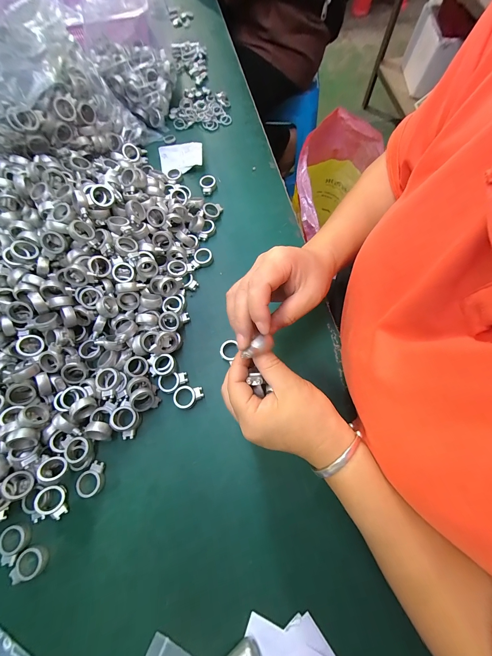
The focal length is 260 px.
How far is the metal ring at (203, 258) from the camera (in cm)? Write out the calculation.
Opposite edges: (193, 258), (213, 258)
Actual span ≈ 2.8 cm
Span in pixels = 213 - 193 = 20 px
Distance = focal length * actual span / span in pixels = 260 * 2.8 / 20 = 36.4 cm
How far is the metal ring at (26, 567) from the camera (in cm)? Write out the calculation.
Opposite edges: (40, 546), (16, 584)
Actual span ≈ 4.5 cm
Span in pixels = sqrt((40 - 16)^2 + (584 - 546)^2) = 45 px
Distance = focal length * actual span / span in pixels = 260 * 4.5 / 45 = 26.0 cm
